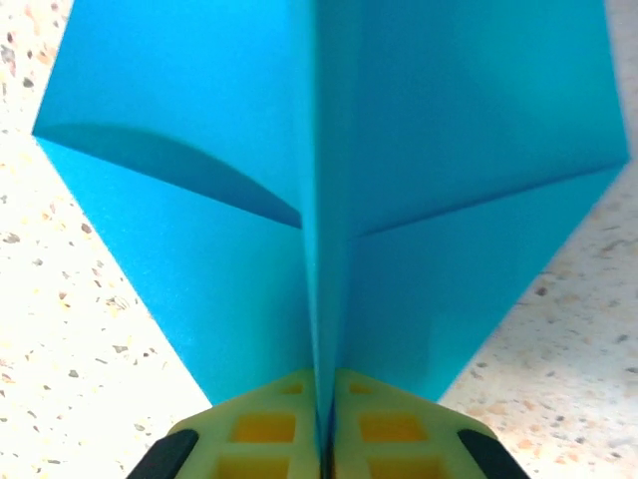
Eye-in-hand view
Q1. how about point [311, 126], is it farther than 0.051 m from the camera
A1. yes

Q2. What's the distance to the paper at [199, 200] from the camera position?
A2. around 0.079 m

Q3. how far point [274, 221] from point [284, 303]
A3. around 0.018 m

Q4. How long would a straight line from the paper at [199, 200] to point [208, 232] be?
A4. around 0.007 m

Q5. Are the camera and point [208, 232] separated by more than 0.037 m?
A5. yes

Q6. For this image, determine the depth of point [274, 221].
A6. around 0.080 m

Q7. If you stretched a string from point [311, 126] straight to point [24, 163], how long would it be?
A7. around 0.068 m

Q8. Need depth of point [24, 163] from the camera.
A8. around 0.088 m

